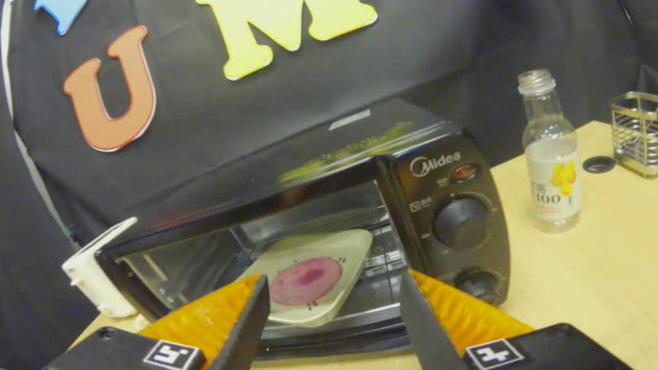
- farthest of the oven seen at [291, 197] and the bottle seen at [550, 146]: bottle
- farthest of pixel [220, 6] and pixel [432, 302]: pixel [220, 6]
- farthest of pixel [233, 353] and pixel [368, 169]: pixel [368, 169]
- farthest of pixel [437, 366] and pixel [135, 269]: pixel [135, 269]
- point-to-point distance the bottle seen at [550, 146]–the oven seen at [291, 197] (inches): 10.4
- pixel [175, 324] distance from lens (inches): 3.6
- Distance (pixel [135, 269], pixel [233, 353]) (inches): 8.8
